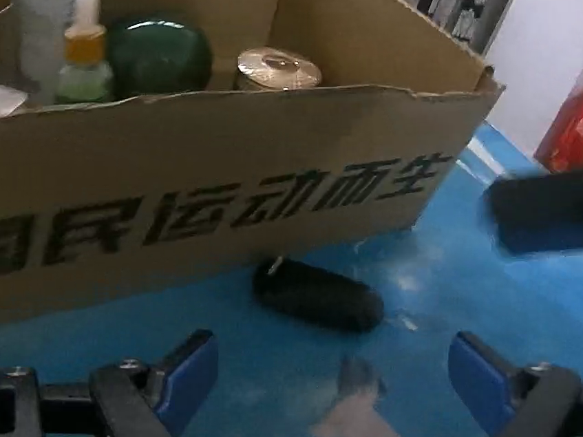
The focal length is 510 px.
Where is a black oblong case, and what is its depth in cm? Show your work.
Position in the image: (319, 294)
Edge pixels: (252, 275), (382, 317)
Apparent size = √((382 − 252)² + (317 − 275)²) = 137 px
Physical size ≈ 6.5 cm
Depth = focal length × physical size / apparent size = 510 × 6.5 / 137 = 24.2 cm
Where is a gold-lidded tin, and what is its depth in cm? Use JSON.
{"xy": [279, 69], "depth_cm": 31.2}
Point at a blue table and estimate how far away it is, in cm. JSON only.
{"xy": [502, 301], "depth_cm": 28.7}
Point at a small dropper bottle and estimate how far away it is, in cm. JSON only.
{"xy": [85, 54], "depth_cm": 21.9}
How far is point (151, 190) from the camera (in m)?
0.175
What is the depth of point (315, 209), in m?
0.240
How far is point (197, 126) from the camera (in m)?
0.162
